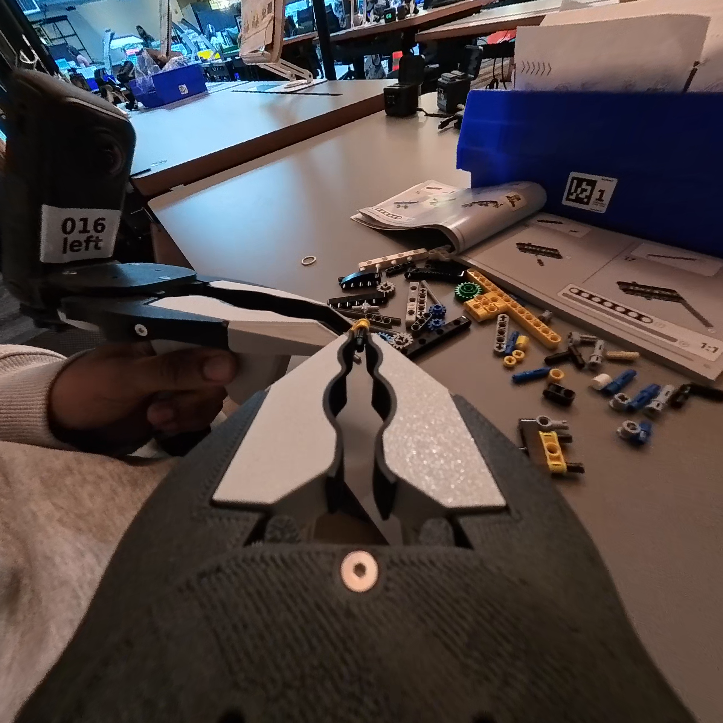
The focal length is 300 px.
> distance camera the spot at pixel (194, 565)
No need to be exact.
5 cm.
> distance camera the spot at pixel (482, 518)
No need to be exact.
6 cm.
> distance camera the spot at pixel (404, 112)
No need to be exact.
67 cm.
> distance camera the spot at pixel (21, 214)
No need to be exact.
14 cm.
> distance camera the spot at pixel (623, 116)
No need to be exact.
23 cm.
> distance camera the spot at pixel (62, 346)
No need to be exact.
154 cm.
